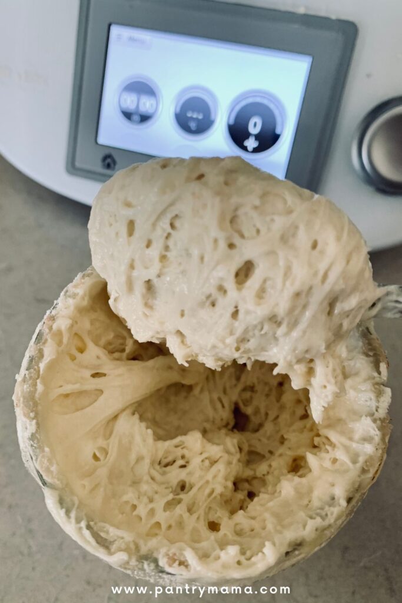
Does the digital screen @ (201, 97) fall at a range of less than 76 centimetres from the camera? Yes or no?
yes
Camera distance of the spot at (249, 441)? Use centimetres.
Maybe 32.0 centimetres.
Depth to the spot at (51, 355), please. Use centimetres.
I'd say 28.6 centimetres.
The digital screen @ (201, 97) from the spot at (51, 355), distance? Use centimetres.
Estimated: 14.4 centimetres.
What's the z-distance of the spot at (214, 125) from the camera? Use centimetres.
35.2 centimetres from the camera.
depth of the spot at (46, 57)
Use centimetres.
The depth is 36.3 centimetres.
